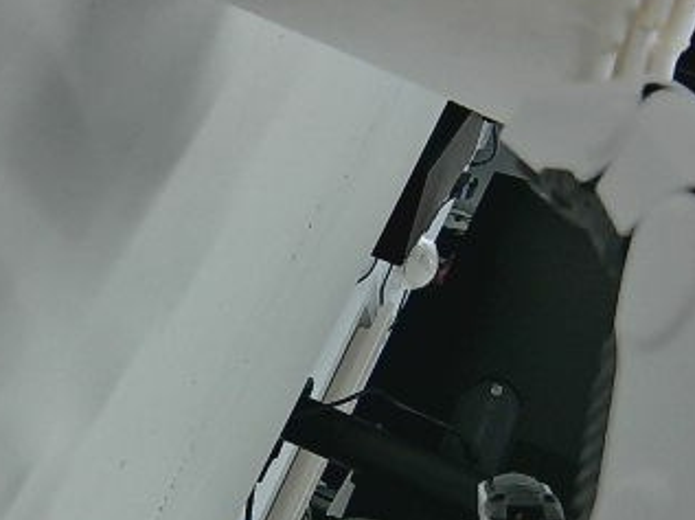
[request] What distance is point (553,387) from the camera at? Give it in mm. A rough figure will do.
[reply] 742 millimeters.
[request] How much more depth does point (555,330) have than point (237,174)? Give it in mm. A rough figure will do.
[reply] 418 millimeters.
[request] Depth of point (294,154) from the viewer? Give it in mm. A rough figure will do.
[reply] 393 millimeters.
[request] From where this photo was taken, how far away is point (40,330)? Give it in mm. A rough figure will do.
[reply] 251 millimeters.
